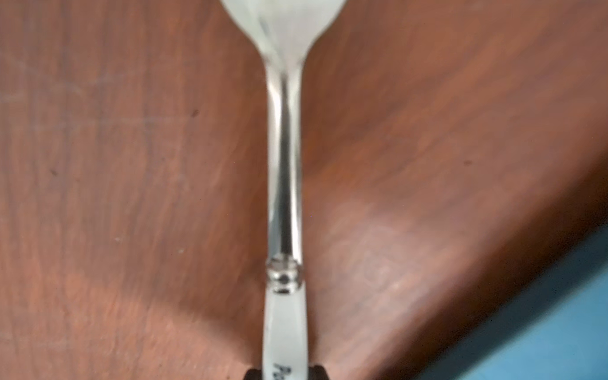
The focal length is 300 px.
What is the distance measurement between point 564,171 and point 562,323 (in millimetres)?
45

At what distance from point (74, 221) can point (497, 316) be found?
4.28 inches

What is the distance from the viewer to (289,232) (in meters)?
0.067

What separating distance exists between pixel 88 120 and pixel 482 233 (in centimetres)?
9.2

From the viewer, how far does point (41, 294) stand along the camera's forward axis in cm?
8.0

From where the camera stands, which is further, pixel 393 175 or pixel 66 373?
pixel 66 373

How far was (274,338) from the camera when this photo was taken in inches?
3.00

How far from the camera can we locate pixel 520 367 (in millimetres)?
94

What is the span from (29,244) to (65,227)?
12 millimetres

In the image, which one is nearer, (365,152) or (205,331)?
(365,152)

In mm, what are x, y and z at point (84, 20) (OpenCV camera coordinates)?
(-39, -28, 51)

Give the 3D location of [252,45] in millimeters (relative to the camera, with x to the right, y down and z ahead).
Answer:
(-10, -24, 54)

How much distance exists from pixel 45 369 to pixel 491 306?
0.143 meters

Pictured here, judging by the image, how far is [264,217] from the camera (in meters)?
0.071

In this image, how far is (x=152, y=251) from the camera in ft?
0.244

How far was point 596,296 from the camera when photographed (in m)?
0.081

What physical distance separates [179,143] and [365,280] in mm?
57

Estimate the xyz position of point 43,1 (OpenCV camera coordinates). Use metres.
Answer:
(-0.045, -0.030, 0.050)

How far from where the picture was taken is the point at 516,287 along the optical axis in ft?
0.273

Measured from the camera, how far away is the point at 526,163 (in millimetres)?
67
